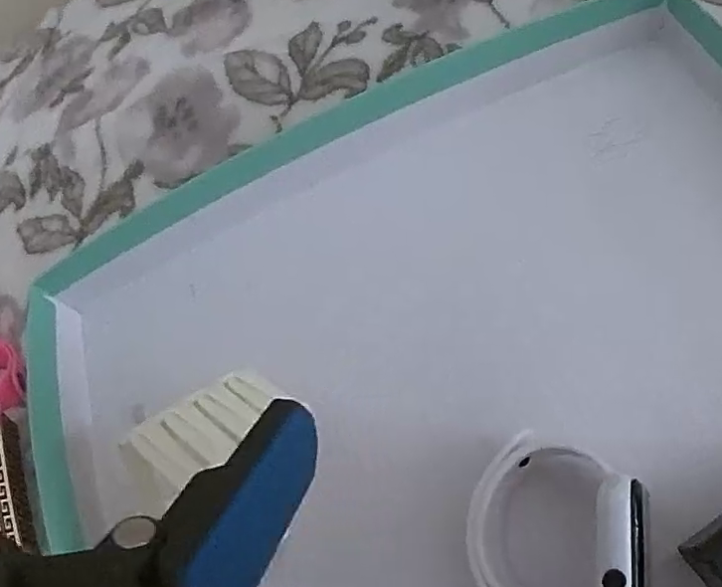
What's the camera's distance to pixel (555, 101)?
That's 218 millimeters.
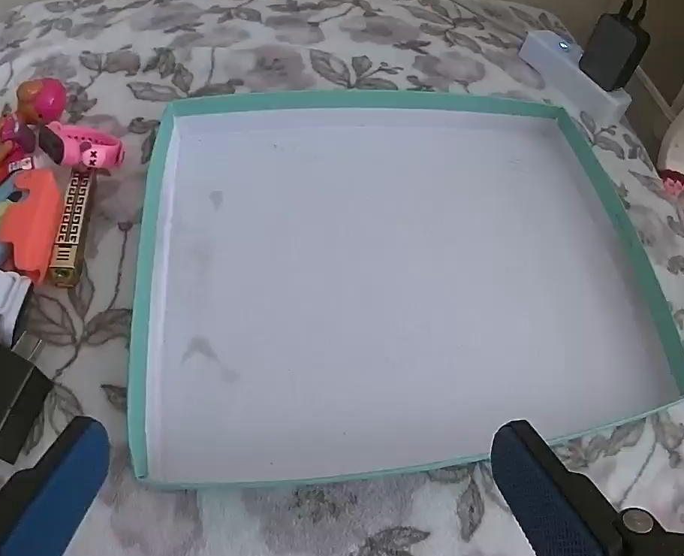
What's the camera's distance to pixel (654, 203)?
That's 322 millimeters.
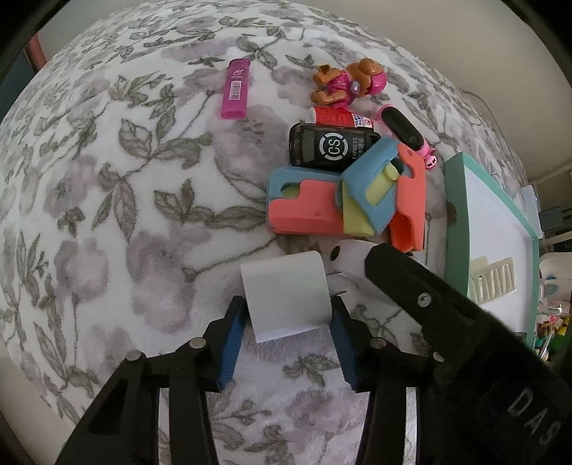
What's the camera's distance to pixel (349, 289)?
That's 140 millimeters.
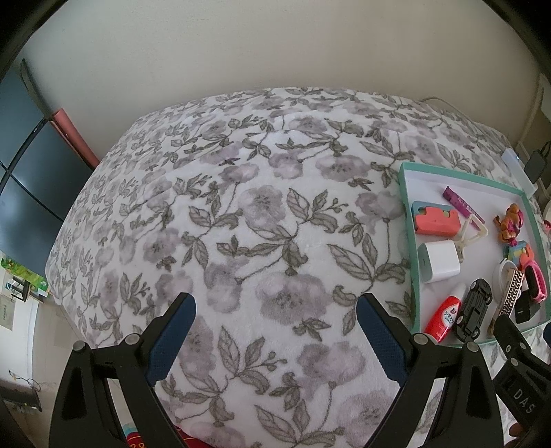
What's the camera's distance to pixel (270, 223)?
That's 268 millimeters.
